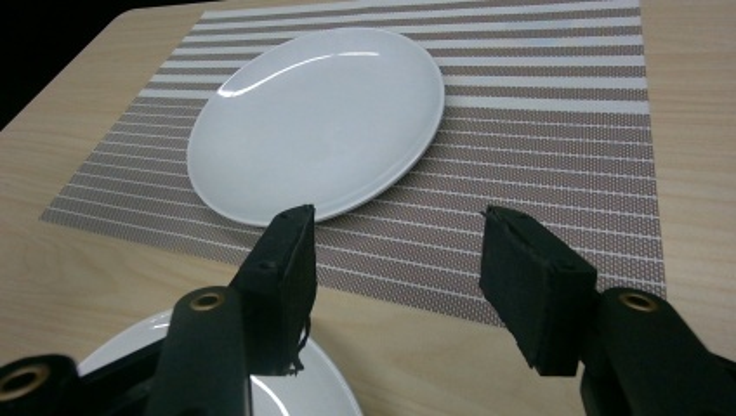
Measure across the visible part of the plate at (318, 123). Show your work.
Real span ≈ 19.6 cm
Edges: (195, 186), (436, 66)
Span in pixels = sqrt((436 - 195)^2 + (186 - 66)^2) = 269 px
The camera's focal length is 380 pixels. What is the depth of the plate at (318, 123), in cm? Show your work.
Distance from the camera = focal length * real span / span in pixels = 380 * 19.6 / 269 = 27.7 cm
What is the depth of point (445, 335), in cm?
19.1
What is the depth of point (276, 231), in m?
0.087
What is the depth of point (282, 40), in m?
0.384
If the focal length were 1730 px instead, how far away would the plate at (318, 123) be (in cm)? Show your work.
Distance from the camera = focal length * real span / span in pixels = 1730 * 19.6 / 269 = 126.1 cm
